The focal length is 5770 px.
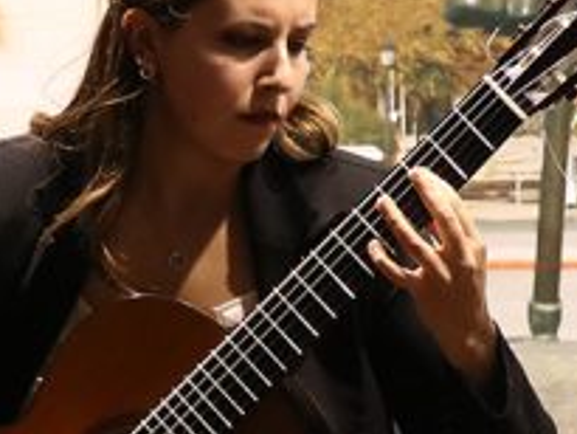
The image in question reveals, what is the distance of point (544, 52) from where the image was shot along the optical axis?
5.59 m

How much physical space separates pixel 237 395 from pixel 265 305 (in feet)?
0.31

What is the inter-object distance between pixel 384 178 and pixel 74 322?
40 centimetres

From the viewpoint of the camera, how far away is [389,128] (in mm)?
13739

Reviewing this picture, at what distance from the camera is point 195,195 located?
5897 mm

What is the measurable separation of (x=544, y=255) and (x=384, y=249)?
709 centimetres

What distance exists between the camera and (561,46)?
18.4 ft

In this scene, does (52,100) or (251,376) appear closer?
(251,376)

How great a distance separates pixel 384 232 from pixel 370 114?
26.8 ft

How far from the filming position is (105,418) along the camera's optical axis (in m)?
5.67

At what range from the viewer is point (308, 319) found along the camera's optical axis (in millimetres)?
5555

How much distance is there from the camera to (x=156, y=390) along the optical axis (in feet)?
18.5

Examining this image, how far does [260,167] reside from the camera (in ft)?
19.3

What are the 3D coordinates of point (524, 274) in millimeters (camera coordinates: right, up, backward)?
(519, -127, -12674)

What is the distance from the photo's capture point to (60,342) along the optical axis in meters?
5.78

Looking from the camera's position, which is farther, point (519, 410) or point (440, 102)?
point (440, 102)

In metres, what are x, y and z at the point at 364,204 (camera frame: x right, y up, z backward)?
(0.07, 0.01, -5.57)

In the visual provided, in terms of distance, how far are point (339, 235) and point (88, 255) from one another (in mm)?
404

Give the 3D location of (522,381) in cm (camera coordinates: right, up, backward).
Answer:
(23, -16, -565)

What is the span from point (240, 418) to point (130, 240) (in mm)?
433
